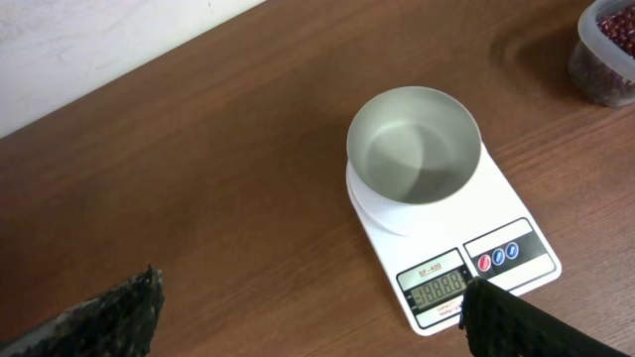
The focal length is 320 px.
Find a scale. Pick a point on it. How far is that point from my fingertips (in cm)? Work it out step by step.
Where the fingertips would meet: at (314, 292), depth: about 9.5 cm
Scale: at (477, 237), depth: about 31.7 cm
Forward = object depth - fingertip depth = 31.7 - 9.5 = 22.2 cm
Right of the fingertips: about 15.9 cm
Down from the fingertips: about 2.4 cm
Straight-line distance = sqrt(forward^2 + right^2 + down^2) = sqrt(22.2^2 + 15.9^2 + 2.4^2) = 27.4 cm
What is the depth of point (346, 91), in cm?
43.1
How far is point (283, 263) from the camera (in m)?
0.365
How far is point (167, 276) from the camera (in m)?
0.383
